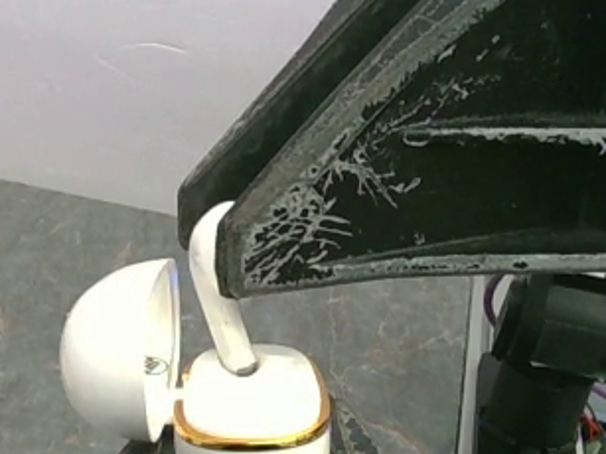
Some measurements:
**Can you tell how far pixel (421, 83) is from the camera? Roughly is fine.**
~13 cm

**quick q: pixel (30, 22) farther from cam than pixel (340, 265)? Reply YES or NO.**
YES

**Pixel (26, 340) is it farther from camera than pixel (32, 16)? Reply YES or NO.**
NO

